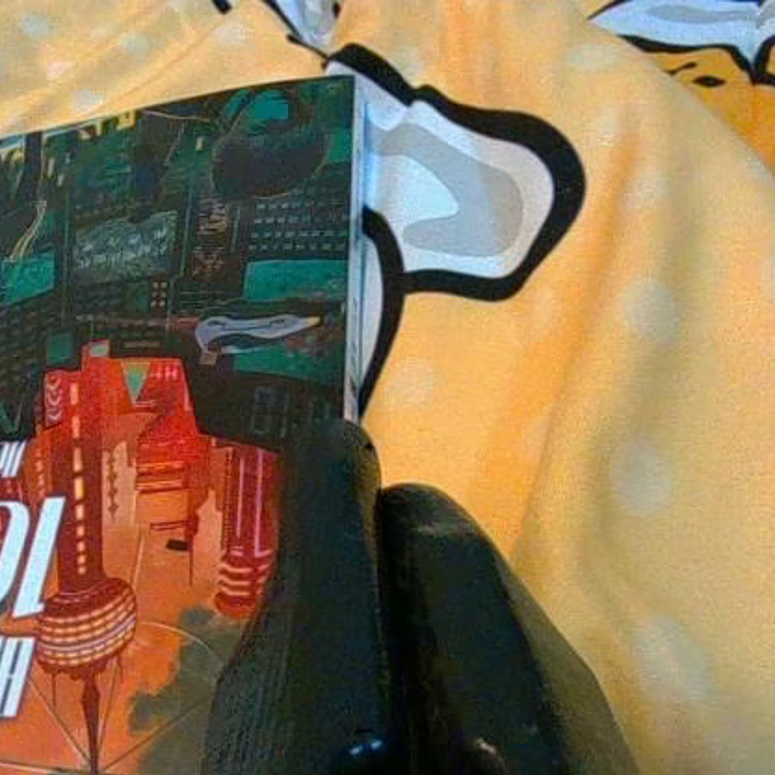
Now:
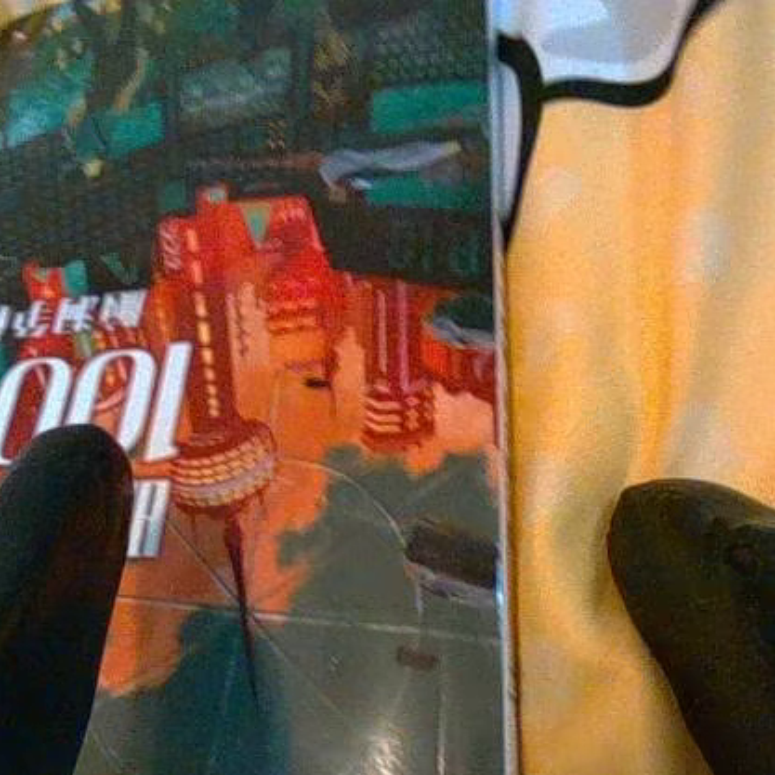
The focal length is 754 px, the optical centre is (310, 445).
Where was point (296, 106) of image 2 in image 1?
[178, 269]
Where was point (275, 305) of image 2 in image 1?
[145, 464]
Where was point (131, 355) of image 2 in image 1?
[7, 507]
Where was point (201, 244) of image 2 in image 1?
[82, 398]
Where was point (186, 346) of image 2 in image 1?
[60, 501]
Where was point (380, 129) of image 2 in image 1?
[251, 298]
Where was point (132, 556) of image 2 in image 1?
out of view
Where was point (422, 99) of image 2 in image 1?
[290, 272]
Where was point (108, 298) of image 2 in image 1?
out of view
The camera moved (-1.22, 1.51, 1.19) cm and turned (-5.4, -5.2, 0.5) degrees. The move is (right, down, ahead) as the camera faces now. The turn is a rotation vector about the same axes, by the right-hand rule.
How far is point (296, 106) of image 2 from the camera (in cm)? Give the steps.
Match in image 1: (178, 269)
Lens distortion: small
With the camera's turn undone = (178, 269) rotated by (5.4, 5.2, -0.5) degrees = (243, 196)
Shift in y = 196 - 106 = 90 px
Pixels from centre = 196 - 445 = -249 px
Depth = (focal length * move down - pixels from centre * move ahead) / shift = (754 * 1.51 - (-249) * 1.19) / 90 = (1138.54 - (-296.31)) / 90 = 1434.85 / 90 = 15.9 cm
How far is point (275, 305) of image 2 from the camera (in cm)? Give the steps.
Match in image 1: (145, 464)
Lens distortion: small
With the camera's turn undone = (145, 464) rotated by (5.4, 5.2, -0.5) degrees = (215, 394)
Shift in y = 394 - 305 = 89 px
Pixels from centre = 394 - 445 = -51 px
Depth = (focal length * move down - pixels from centre * move ahead) / shift = (754 * 1.51 - (-51) * 1.19) / 89 = (1138.54 - (-60.69)) / 89 = 1199.23 / 89 = 13.5 cm
